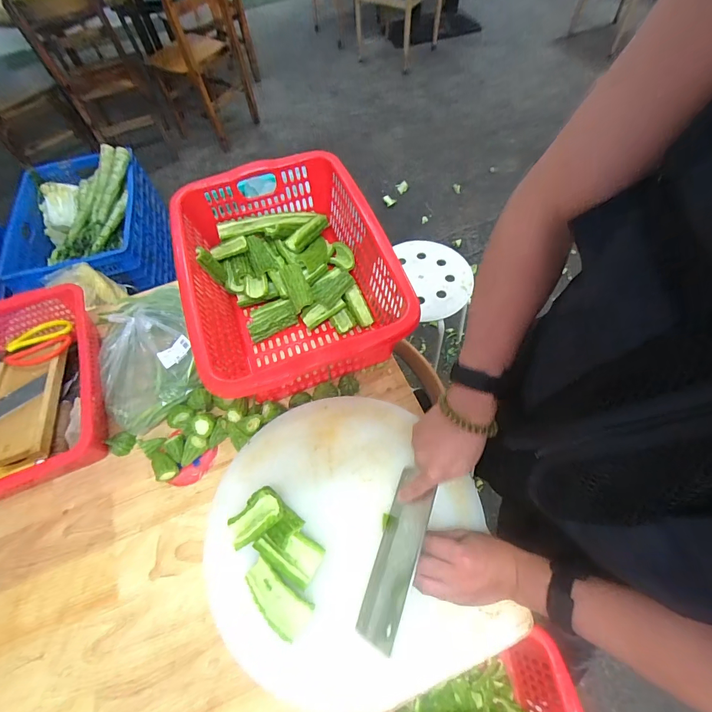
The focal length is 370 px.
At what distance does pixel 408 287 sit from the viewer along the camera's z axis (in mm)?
534

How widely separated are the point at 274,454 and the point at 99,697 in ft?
1.16

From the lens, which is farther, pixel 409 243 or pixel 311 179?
pixel 409 243

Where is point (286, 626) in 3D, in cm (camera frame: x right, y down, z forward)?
(-8.1, 31.6, 43.5)

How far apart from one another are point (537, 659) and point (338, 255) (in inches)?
30.83

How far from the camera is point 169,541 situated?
0.54 meters

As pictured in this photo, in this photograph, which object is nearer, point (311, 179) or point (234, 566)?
point (234, 566)

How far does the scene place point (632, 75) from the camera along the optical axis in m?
0.24

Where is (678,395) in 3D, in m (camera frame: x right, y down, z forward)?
(0.193, 0.024, 0.224)

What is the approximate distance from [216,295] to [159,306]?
9.7 cm

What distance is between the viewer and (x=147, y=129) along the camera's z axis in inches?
89.07

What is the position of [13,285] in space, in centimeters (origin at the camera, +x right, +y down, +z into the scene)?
(-116.4, -24.0, 127.2)

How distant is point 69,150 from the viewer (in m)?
2.07

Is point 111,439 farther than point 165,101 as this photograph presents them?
No

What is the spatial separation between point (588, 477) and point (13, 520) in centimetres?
76.0

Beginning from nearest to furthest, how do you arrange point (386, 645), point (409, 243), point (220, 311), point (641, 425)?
point (641, 425)
point (386, 645)
point (220, 311)
point (409, 243)

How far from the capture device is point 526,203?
35.5 cm

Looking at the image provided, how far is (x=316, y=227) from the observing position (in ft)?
2.40

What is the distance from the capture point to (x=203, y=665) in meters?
0.47

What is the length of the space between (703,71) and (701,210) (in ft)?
0.27

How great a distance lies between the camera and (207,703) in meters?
0.45

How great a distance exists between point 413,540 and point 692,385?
0.34 m

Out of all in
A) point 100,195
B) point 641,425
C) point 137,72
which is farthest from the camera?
point 137,72
